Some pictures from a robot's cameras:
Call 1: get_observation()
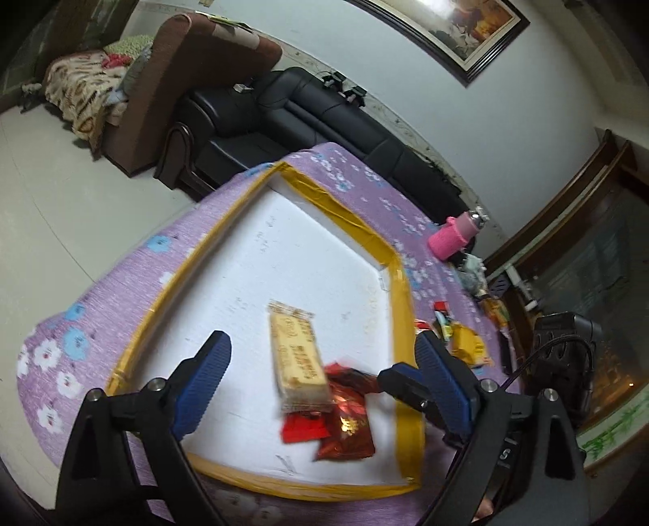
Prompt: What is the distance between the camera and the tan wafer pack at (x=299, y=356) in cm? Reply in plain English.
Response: Close to 17.4 centimeters.

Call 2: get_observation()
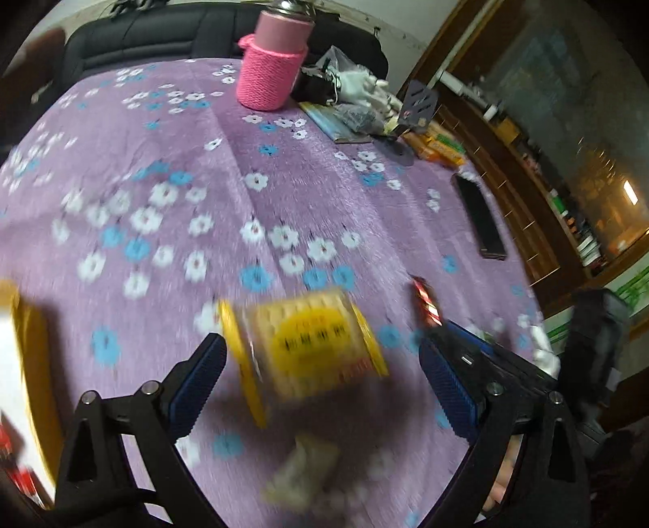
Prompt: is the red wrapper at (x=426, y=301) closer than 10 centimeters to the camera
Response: No

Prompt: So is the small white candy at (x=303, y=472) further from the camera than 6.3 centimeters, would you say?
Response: Yes

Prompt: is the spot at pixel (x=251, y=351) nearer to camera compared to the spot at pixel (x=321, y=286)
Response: Yes

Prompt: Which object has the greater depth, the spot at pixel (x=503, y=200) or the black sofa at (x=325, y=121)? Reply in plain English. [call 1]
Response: The spot at pixel (x=503, y=200) is the more distant one.

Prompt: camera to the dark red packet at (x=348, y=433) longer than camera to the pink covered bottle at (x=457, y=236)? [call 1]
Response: No

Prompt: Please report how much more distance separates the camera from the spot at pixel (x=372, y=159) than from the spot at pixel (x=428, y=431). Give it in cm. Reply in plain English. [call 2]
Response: About 14.6 centimeters further away.

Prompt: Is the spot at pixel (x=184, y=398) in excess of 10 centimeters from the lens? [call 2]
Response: No

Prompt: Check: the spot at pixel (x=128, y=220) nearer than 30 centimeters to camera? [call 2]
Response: Yes

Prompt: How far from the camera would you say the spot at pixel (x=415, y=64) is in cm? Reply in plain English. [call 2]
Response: Approximately 111.4 centimeters.

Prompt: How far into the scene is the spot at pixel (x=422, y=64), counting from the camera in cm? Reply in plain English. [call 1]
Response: It's 114.9 centimeters away.

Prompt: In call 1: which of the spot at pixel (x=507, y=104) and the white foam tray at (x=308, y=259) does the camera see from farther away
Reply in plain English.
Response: It would be the spot at pixel (x=507, y=104).

